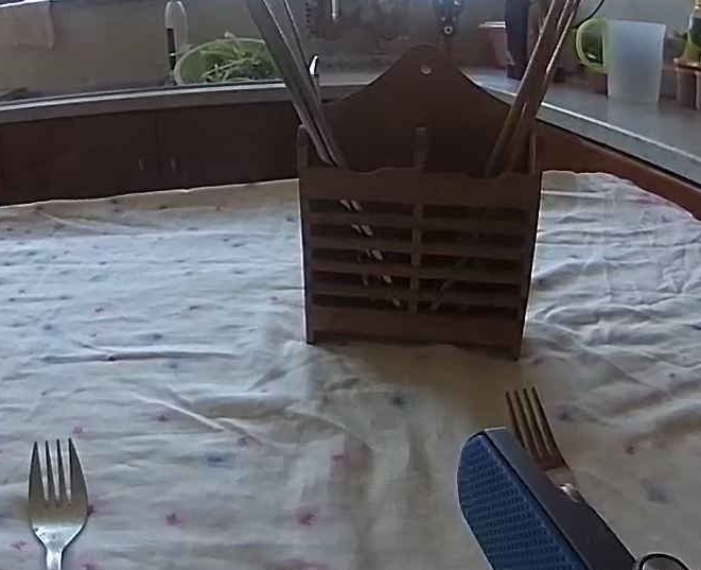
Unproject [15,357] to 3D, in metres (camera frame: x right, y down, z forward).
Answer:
(-0.215, 0.050, 0.385)

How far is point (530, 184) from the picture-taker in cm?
36.9

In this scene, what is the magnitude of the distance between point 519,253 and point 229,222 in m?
0.335

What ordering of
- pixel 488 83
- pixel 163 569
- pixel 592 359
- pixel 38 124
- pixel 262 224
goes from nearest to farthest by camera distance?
pixel 163 569, pixel 592 359, pixel 262 224, pixel 38 124, pixel 488 83

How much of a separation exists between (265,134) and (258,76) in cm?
23.8

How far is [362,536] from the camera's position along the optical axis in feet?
0.874

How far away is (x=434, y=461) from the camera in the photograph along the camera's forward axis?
31.6 centimetres

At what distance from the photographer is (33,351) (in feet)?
1.288

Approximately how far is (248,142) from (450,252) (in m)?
1.053

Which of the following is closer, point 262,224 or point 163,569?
point 163,569

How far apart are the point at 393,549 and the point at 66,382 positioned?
0.724 feet

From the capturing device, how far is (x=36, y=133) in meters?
1.258

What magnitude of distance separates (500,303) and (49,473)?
27.4cm

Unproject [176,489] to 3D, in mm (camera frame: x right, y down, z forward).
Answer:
(-77, 96, 285)

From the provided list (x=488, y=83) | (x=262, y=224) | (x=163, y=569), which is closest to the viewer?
(x=163, y=569)

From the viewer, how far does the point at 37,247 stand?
1.880ft

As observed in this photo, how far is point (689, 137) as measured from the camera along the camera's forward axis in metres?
0.855

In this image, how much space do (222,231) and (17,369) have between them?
28.2 cm

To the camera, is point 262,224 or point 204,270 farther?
point 262,224

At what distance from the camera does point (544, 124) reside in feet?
3.691

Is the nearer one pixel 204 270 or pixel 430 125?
pixel 430 125

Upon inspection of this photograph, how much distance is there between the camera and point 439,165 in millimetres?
428

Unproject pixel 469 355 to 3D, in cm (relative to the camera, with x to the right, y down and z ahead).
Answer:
(7.7, 4.4, 41.4)
